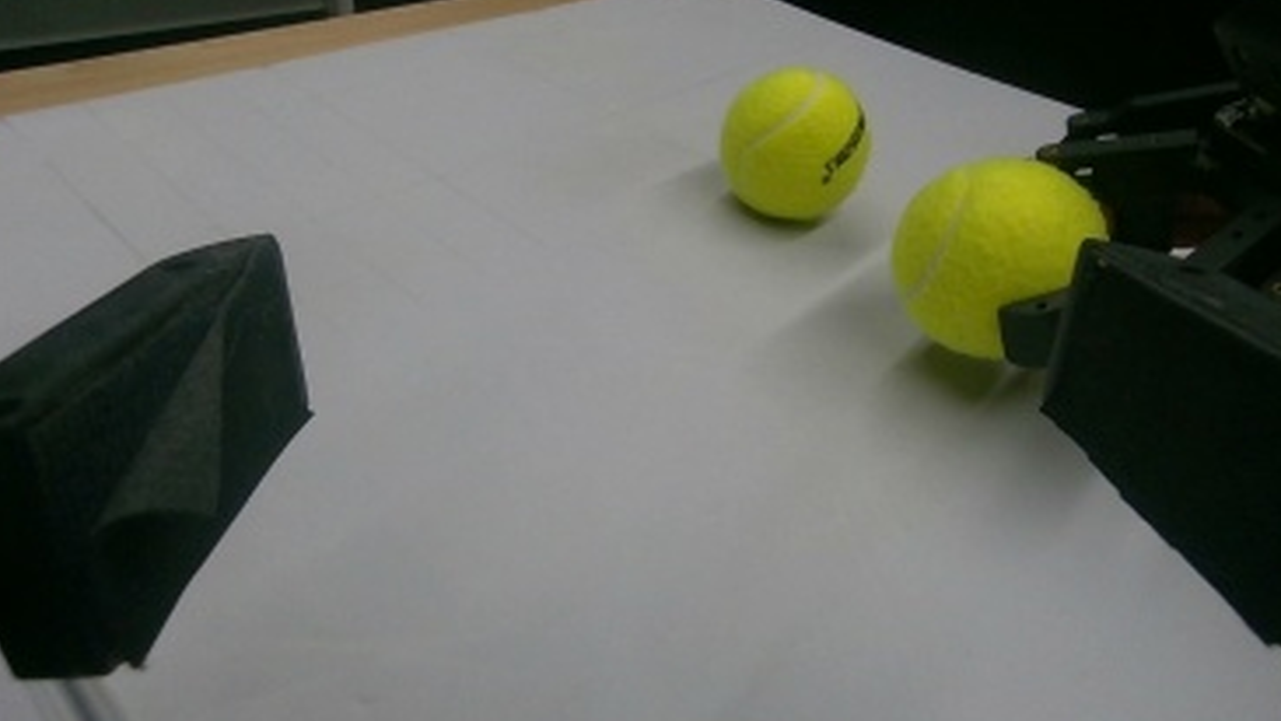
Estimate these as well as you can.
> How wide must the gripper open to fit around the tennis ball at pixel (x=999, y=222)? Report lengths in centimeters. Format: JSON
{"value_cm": 6.1}
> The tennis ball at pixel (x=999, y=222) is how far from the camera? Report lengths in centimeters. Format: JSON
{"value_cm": 22.6}
